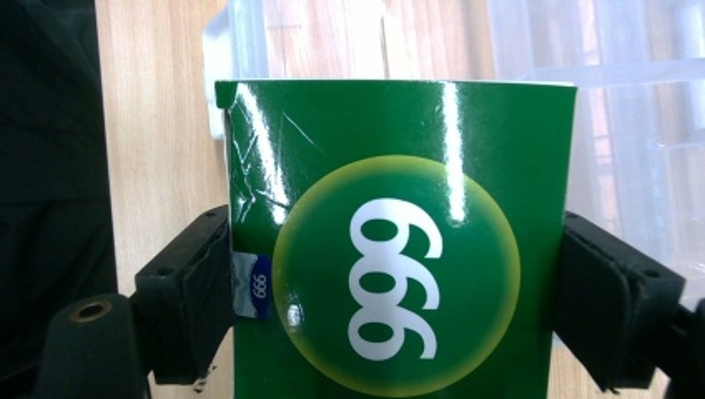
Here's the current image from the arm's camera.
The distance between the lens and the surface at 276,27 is 27.1 centimeters.
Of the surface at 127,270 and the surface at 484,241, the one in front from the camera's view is the surface at 484,241.
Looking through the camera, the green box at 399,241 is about 7.7 centimeters away.
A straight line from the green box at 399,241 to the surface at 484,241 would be 1.8 centimeters long.
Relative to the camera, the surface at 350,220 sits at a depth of 7.7 centimeters.
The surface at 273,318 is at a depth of 8.2 centimeters.
